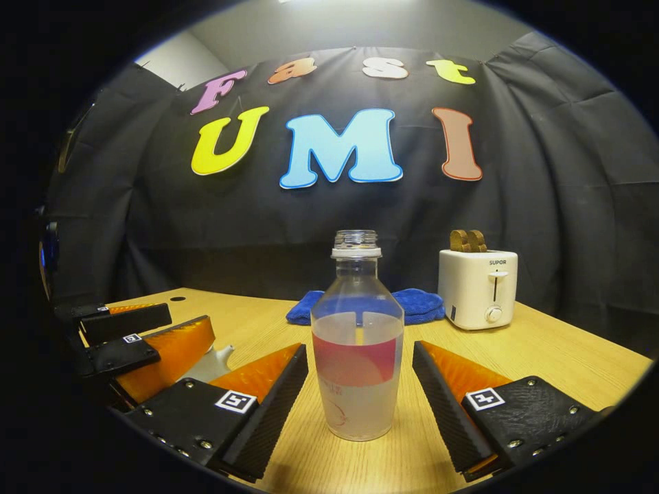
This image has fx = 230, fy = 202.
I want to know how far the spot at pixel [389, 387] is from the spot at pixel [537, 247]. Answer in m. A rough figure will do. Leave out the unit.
0.67

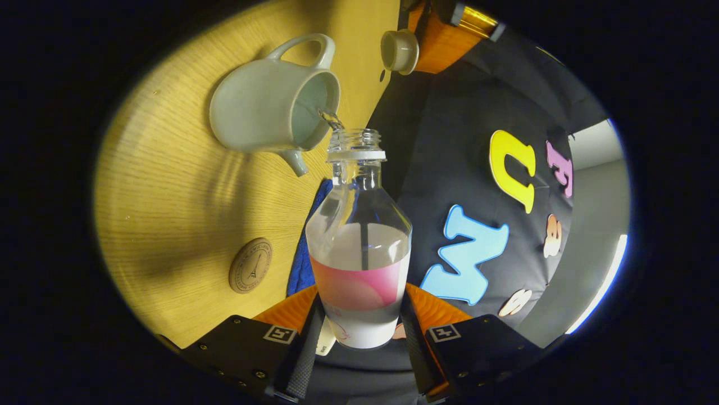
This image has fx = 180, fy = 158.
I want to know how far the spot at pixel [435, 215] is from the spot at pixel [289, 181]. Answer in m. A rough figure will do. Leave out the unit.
0.45

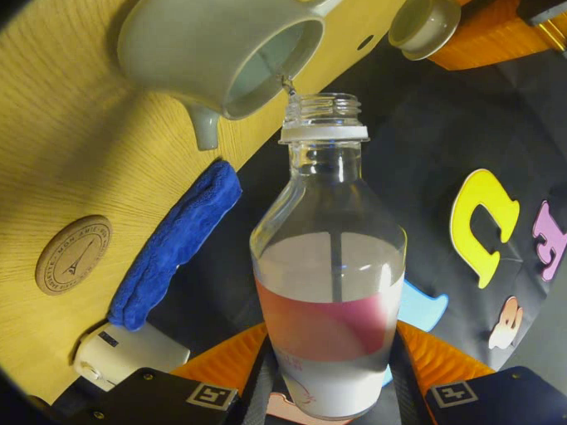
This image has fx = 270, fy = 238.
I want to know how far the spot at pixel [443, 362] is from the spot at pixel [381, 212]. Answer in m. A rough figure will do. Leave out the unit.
0.07

